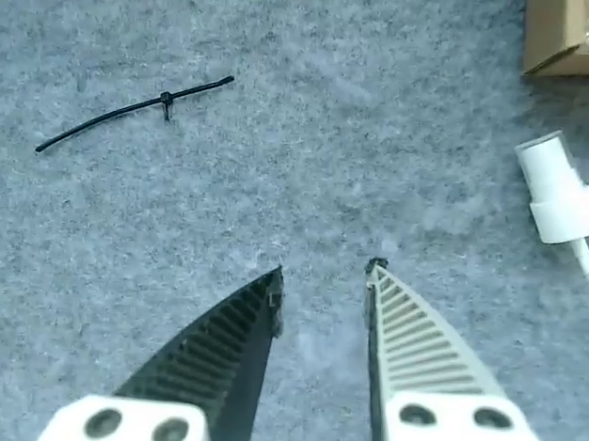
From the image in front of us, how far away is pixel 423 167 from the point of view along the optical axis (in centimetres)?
18.6

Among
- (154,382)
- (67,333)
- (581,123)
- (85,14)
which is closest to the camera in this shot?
(154,382)

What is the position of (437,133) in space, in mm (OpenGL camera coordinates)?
(61, 37, -183)

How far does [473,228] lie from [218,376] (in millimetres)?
137

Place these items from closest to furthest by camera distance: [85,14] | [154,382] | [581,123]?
[154,382] → [581,123] → [85,14]

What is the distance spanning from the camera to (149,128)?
206 mm

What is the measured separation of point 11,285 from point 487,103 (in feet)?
0.836

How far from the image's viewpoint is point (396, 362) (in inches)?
3.53

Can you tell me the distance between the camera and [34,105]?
215mm

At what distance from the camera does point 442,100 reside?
180mm

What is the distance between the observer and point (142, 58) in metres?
0.202

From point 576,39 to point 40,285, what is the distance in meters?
0.260

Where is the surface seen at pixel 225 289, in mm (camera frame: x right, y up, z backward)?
(-34, -34, -210)

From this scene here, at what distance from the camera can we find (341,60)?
186 millimetres

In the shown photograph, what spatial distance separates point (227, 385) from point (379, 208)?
0.122 meters

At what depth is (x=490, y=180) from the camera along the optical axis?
18.1 centimetres

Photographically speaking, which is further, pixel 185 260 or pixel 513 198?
pixel 185 260

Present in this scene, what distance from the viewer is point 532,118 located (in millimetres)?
176

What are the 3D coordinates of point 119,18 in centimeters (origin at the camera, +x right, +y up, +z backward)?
(-8.3, 9.6, -20.1)

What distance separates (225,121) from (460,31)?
0.354 feet

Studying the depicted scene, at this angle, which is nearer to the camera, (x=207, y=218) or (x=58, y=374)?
(x=207, y=218)

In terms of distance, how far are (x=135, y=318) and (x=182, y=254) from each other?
4.4cm

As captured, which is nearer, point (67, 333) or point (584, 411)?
point (584, 411)
